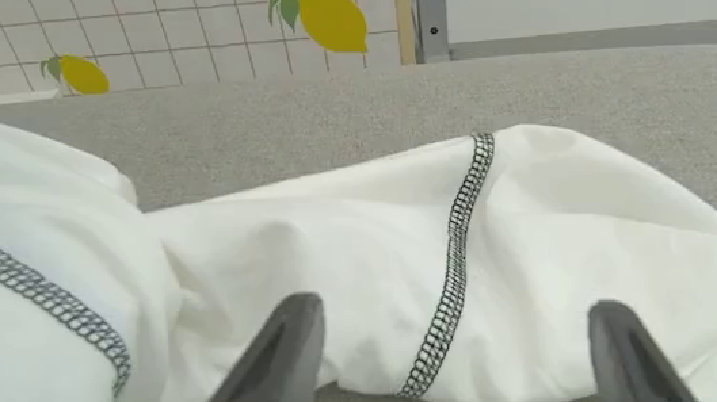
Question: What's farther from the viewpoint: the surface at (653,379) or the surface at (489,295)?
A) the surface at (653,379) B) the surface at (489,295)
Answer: B

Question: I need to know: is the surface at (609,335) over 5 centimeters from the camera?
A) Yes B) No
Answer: A

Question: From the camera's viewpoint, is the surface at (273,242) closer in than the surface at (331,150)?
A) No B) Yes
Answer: B

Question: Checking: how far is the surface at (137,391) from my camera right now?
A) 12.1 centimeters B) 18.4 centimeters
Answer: B

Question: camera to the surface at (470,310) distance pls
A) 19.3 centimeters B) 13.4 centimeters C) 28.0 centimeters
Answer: A

